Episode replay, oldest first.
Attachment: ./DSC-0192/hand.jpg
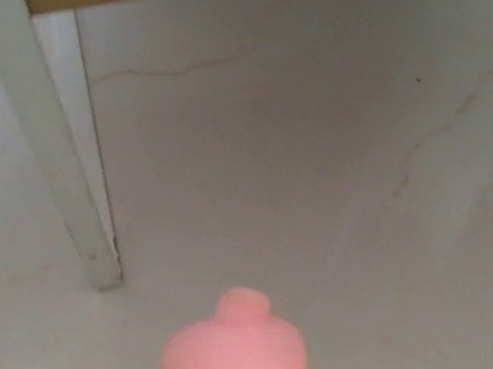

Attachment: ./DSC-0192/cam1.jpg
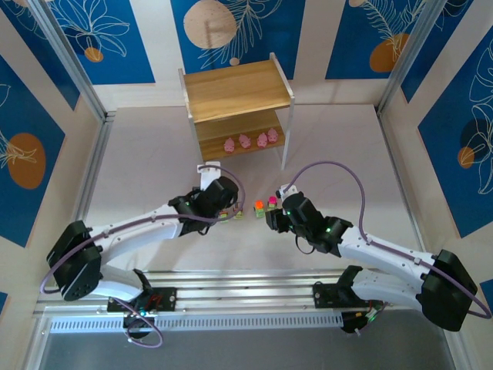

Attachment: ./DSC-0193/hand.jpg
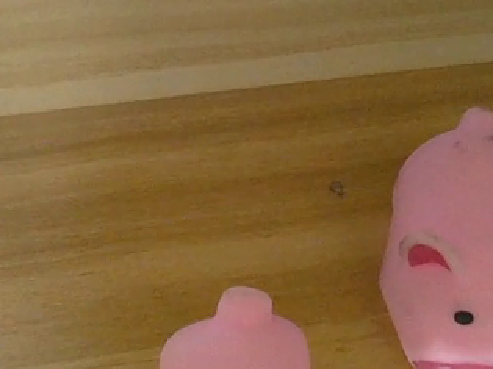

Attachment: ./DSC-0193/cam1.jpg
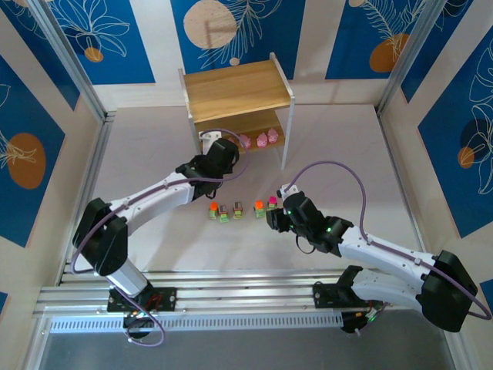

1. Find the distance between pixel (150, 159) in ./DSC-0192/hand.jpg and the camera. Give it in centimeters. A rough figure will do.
29 cm
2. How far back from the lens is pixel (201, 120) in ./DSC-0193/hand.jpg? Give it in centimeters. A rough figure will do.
15 cm
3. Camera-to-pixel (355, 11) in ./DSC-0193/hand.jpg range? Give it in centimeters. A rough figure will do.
17 cm
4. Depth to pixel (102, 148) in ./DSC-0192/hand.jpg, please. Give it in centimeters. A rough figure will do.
29 cm
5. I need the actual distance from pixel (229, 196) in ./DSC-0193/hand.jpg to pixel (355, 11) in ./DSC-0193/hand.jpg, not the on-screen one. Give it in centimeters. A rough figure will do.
7 cm
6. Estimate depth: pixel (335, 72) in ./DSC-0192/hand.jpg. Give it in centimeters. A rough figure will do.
32 cm
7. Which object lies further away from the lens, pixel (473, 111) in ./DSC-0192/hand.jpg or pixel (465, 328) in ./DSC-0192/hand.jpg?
pixel (473, 111) in ./DSC-0192/hand.jpg
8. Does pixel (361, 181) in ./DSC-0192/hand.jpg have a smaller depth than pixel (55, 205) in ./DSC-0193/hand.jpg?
no
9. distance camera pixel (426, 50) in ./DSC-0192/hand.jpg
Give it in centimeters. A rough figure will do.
33 cm
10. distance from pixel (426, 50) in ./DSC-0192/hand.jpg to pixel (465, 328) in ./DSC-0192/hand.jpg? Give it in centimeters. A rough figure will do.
15 cm
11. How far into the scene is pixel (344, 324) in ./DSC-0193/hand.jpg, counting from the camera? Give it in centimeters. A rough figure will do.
12 cm
